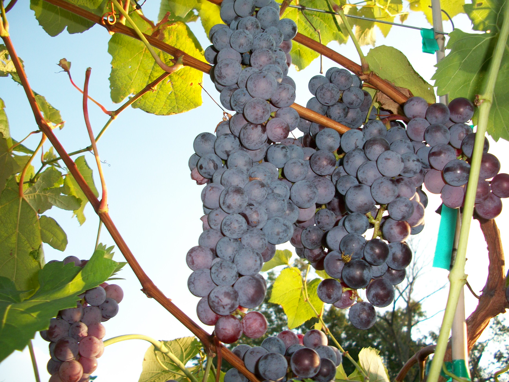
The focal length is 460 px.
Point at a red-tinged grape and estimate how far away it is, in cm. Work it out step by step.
Location: (228, 329)
Opposite edges: (216, 323), (241, 335)
Apparent span = √((241 − 216)² + (335 − 323)²) = 28 px
Real span ≈ 1.6 cm
Depth = focal length × real span ÷ apparent span = 460 × 1.6 ÷ 28 = 26.3 cm
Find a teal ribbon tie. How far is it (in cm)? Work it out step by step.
Location: (445, 238)
Opposite edges: (440, 267), (449, 208)
Apparent span = √((449 − 440)² + (267 − 208)²) = 60 px
Real span ≈ 4.5 cm
Depth = focal length × real span ÷ apparent span = 460 × 4.5 ÷ 60 = 34.5 cm
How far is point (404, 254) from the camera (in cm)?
30.9
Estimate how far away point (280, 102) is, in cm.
31.4
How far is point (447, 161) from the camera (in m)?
0.32
